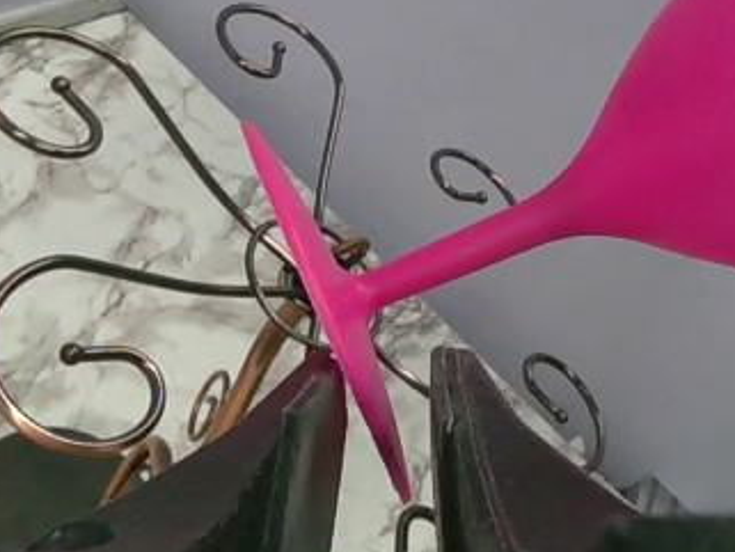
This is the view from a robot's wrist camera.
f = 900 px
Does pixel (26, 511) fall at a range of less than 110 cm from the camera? yes
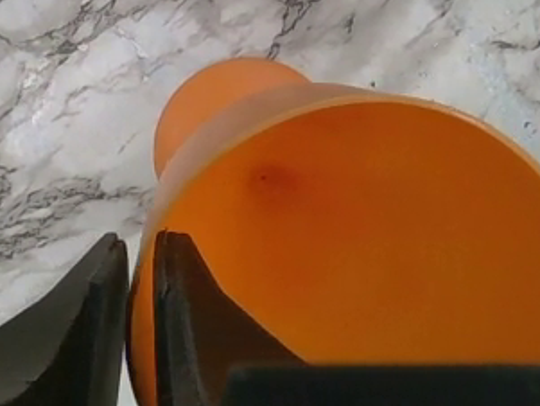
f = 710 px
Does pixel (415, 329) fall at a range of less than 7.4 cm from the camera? no
